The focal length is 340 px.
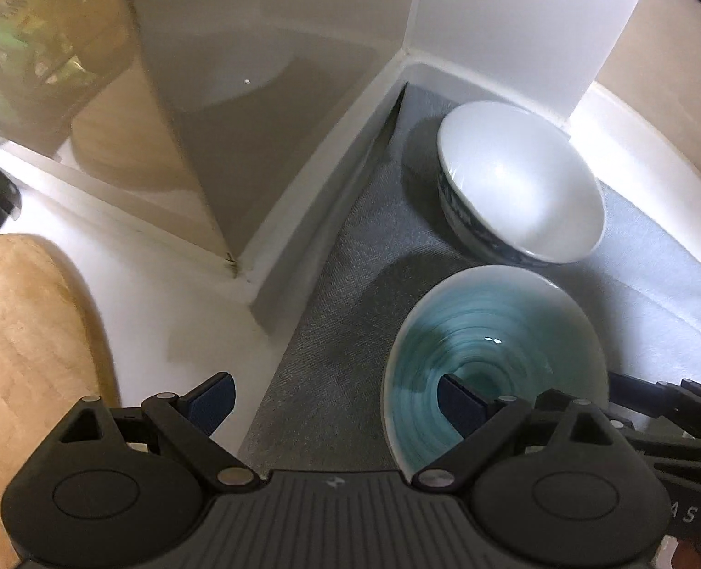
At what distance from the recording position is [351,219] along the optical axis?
7.71 inches

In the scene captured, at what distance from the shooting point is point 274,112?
111 millimetres

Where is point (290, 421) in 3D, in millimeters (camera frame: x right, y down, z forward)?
(-30, 69, 160)

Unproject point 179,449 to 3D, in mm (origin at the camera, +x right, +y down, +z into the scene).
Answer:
(-39, 37, 63)

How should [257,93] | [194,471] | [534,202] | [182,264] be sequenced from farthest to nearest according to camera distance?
[534,202], [182,264], [257,93], [194,471]

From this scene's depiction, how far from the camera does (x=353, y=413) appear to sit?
0.541 ft

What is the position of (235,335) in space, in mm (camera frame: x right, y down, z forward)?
(-63, 28, 177)

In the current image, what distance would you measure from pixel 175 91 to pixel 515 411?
0.404 feet

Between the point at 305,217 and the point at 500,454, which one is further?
the point at 305,217

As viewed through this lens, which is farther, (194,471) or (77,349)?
(77,349)

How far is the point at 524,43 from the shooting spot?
172 millimetres

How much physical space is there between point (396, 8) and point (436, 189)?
126mm

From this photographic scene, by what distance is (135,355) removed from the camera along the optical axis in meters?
0.171

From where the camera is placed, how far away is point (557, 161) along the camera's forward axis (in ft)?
0.598

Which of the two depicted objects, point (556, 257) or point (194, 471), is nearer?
point (194, 471)

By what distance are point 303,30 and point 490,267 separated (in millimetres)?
128

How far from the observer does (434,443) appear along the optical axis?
161 mm

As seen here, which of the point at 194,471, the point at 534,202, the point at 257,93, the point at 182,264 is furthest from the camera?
the point at 534,202

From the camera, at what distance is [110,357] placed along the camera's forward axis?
0.551 ft

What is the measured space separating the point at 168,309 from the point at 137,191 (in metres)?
0.093

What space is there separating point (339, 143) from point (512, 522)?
177 mm

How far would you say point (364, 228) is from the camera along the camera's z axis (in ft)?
0.642

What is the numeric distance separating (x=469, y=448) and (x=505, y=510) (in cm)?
2.4
